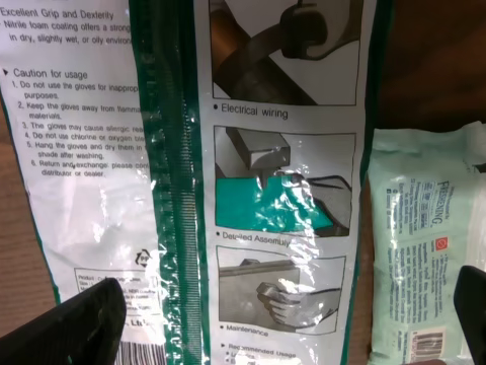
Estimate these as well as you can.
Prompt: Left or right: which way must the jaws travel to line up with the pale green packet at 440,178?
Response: right

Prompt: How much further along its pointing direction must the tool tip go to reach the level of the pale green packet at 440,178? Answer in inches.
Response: 1.6 inches

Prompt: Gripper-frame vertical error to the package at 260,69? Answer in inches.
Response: up: 2.4 inches

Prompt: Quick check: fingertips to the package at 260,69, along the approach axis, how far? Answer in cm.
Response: 3.8 centimetres

